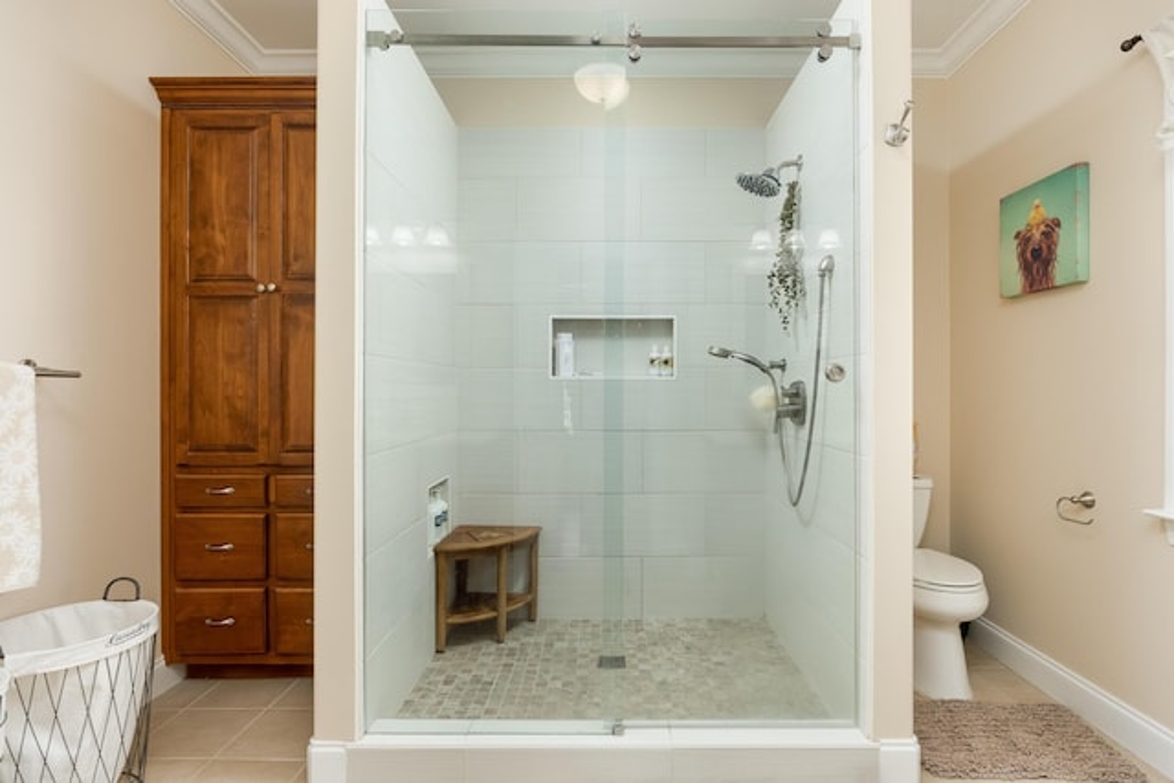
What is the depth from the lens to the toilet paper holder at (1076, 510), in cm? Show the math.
Opposite edges: (1054, 506), (1096, 506)
True size across the view ≈ 14.5 cm
Apparent size = 1096 - 1054 = 42 px
Focal length ≈ 600 px
Distance = focal length × true size / apparent size = 600 × 14.5 / 42 = 207.1 cm
